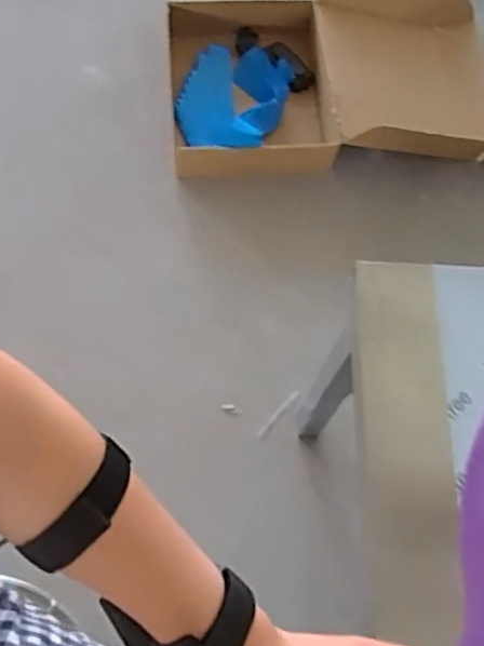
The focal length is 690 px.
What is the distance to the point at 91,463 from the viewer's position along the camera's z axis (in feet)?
1.178

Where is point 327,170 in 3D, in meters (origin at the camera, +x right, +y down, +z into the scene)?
(0.142, -0.260, 1.121)

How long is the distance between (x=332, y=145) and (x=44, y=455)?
86.1 cm

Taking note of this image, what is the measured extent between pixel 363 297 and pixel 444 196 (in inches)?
24.04

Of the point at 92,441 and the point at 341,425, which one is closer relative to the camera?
the point at 92,441

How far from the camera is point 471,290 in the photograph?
56.8cm

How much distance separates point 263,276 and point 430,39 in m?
0.555

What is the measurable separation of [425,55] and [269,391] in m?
0.690

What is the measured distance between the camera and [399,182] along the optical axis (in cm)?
112.9

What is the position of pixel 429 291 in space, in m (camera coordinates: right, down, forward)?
(0.149, -0.030, 0.554)

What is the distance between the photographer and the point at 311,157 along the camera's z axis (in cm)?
109.9

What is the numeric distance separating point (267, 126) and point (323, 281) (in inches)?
11.75

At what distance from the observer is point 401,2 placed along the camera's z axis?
3.914ft

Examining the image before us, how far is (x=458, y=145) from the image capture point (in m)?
1.112

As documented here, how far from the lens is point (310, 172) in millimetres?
1120

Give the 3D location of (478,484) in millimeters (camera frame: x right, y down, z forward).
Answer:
(171, 112, 520)

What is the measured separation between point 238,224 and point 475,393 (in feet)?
2.149

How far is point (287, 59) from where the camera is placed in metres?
1.198

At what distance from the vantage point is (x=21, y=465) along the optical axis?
13.55 inches
